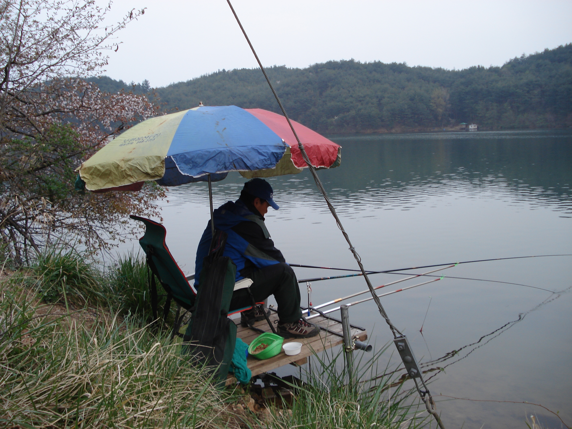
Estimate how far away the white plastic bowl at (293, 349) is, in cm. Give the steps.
Opposite edges: (282, 346), (302, 346)
Physical size: about 15.0 cm
Size in pixels = 302 - 282 = 20 px
Focal length: about 480 px
Distance from the camera = focal length * physical size / size in pixels = 480 * 15.0 / 20 = 360.0 cm
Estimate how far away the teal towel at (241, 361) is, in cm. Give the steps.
Opposite edges: (246, 343), (238, 381)
Physical size: about 26.7 cm
Size in pixels = sqrt((246 - 238)^2 + (381 - 343)^2) = 39 px
Distance from the camera = focal length * physical size / size in pixels = 480 * 26.7 / 39 = 328.6 cm
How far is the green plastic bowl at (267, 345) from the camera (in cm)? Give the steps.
Opposite edges: (248, 345), (282, 345)
Physical size: about 25.3 cm
Size in pixels = 282 - 248 = 34 px
Distance from the camera = focal length * physical size / size in pixels = 480 * 25.3 / 34 = 357.2 cm
